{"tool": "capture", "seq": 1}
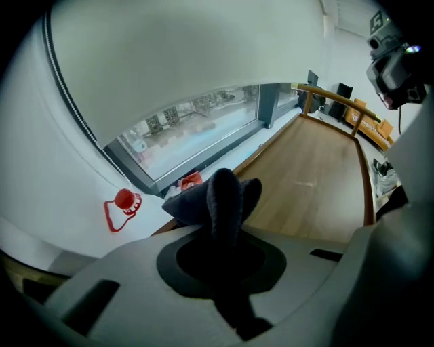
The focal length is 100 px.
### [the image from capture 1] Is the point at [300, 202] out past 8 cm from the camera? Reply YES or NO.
YES

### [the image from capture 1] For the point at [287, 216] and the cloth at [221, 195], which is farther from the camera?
point at [287, 216]

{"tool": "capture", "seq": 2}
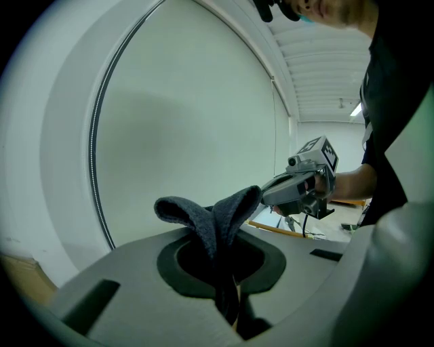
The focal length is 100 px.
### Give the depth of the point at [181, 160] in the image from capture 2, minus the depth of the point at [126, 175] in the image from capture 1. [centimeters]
16

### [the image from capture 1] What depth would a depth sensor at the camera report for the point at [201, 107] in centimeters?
48

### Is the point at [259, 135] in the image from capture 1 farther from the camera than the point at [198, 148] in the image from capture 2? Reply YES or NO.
YES

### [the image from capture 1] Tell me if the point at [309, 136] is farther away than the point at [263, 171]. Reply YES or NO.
YES

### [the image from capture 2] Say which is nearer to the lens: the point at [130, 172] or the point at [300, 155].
point at [300, 155]

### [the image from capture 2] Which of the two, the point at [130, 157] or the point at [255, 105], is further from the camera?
point at [255, 105]

